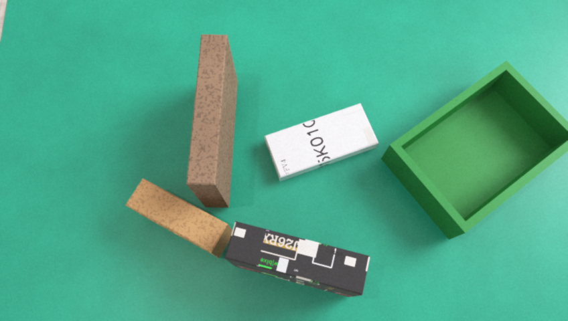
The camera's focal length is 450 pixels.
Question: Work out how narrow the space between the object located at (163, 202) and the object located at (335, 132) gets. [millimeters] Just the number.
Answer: 44

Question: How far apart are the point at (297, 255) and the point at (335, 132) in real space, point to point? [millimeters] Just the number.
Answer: 98

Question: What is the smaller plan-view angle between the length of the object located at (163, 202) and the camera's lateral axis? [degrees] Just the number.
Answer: 28

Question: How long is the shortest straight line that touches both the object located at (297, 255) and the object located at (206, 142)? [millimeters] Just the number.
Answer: 21

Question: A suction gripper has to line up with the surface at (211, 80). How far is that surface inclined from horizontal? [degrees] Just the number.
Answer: 0

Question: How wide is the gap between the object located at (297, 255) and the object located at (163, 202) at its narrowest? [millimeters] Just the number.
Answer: 7

